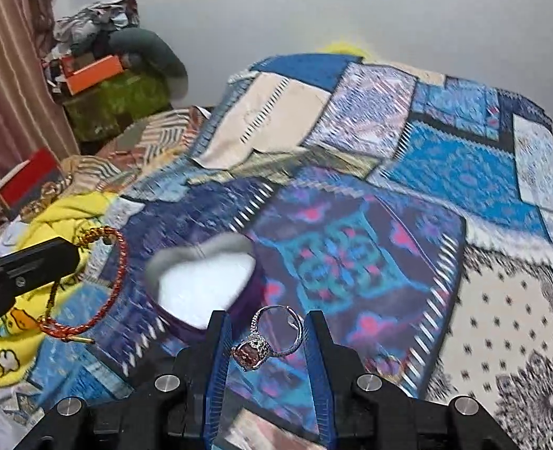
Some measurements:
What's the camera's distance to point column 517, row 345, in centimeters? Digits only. 19.2
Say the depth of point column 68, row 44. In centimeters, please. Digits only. 130.0
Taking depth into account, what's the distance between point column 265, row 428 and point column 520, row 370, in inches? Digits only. 7.8
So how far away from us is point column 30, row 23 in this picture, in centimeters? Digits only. 120.9
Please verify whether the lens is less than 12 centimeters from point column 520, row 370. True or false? false
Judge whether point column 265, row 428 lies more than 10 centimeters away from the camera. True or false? true
